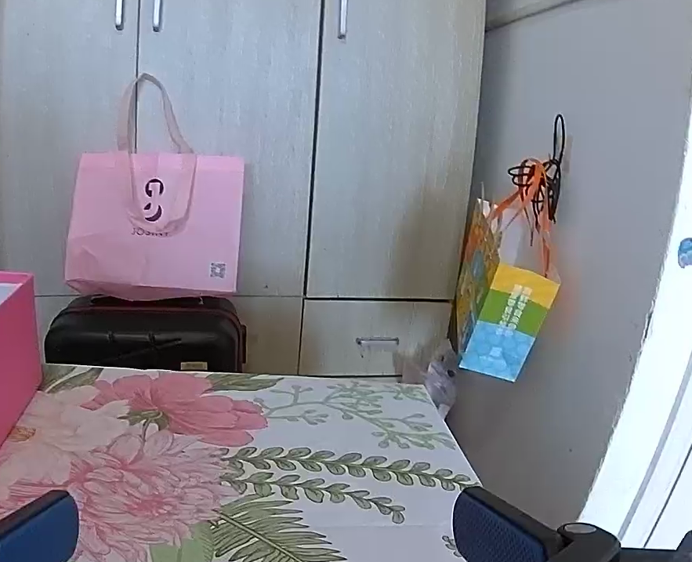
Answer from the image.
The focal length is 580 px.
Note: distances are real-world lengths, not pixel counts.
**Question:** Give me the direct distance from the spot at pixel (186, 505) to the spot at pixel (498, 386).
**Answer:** approx 0.813 m

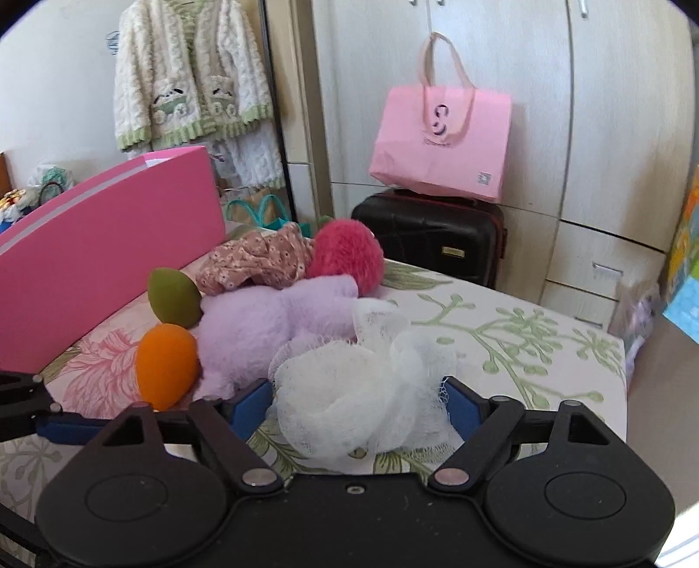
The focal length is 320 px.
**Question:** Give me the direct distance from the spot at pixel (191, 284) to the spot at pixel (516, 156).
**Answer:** approx 0.779 m

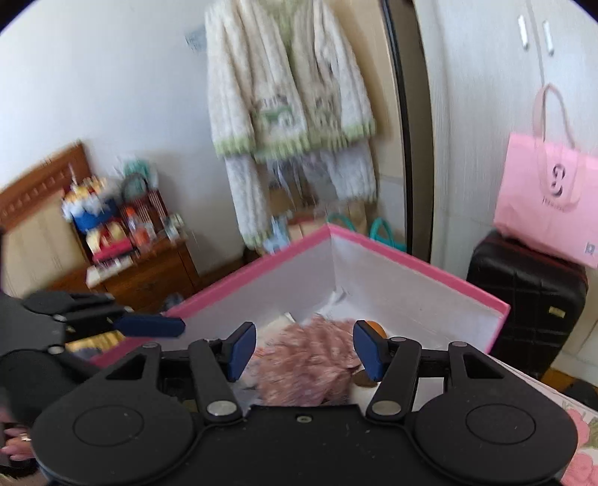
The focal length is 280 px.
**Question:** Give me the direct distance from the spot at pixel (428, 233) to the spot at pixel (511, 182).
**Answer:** approx 0.648 m

